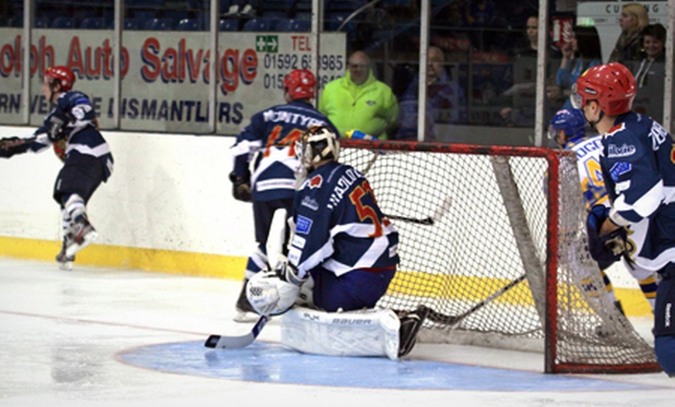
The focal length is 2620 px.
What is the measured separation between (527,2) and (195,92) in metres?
3.49

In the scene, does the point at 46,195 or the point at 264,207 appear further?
the point at 46,195

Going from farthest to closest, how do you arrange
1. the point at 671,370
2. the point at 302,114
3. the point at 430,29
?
the point at 430,29 > the point at 302,114 > the point at 671,370

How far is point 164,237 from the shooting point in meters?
17.2

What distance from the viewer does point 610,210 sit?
9070mm

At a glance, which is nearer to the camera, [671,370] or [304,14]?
[671,370]

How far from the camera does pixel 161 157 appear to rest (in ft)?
56.6

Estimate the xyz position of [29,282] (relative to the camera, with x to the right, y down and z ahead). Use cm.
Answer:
(-187, 48, 1587)

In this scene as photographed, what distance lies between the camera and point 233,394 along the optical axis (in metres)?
8.95

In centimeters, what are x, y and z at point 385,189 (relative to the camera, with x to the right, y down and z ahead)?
(24, -7, 1313)

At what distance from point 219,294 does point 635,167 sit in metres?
6.57

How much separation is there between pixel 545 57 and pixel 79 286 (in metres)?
3.13

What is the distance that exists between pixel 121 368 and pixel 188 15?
8.13 metres

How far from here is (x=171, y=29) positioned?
18.1 meters

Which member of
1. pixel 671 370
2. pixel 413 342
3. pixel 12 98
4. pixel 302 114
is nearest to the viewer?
pixel 671 370

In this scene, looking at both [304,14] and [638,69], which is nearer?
[638,69]

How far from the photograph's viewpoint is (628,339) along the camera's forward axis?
10.6m

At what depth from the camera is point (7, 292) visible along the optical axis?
14.9 m

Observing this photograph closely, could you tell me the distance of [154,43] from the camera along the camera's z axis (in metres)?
18.2

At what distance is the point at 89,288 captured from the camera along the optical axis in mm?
15445

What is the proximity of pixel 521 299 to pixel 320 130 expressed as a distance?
147 centimetres

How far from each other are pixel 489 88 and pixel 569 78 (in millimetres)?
738

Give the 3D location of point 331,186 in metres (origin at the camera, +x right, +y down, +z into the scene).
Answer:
(-0.02, -0.07, 10.60)
